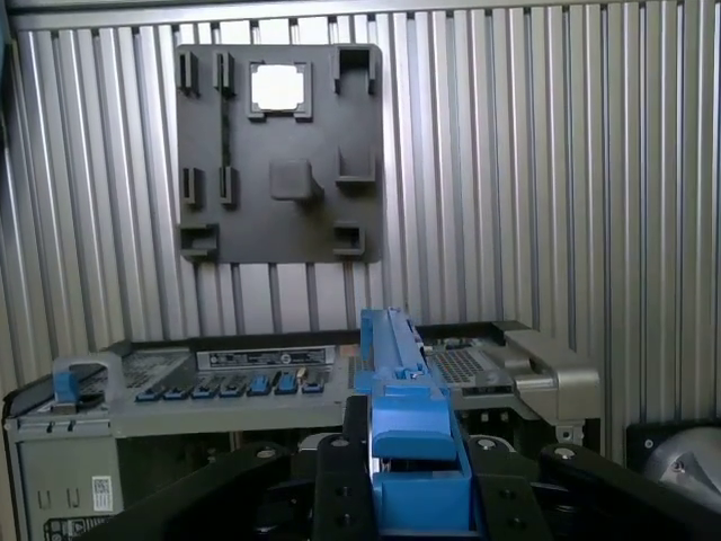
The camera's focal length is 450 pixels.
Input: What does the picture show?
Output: A robot gripper holds a blue part in front of an open metal equipment chassis, with a dark grey plate on a ribbed metal wall behind.
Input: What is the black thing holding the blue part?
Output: A robot gripper
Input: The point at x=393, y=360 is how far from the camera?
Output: Approximately 0.153 meters.
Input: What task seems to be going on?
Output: Handling a part of electronic equipment
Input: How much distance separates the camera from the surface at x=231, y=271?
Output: Approximately 0.461 meters.
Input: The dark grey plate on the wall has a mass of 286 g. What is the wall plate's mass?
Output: 286 g
